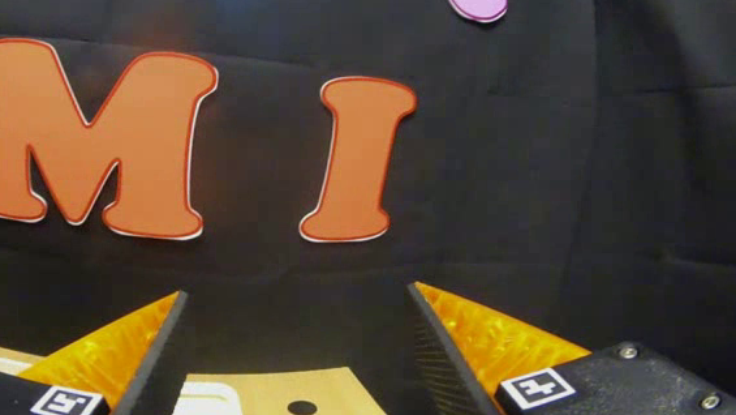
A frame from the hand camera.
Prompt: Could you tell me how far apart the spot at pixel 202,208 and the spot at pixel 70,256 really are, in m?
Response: It's about 0.231 m.

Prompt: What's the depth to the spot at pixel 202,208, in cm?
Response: 57.0 cm or so.

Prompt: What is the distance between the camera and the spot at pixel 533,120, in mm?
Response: Around 772 mm.

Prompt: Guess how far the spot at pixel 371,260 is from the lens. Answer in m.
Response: I'd say 0.726 m.

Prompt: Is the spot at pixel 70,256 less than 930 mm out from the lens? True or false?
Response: True.

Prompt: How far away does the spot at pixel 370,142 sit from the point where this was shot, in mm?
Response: It's 637 mm away.

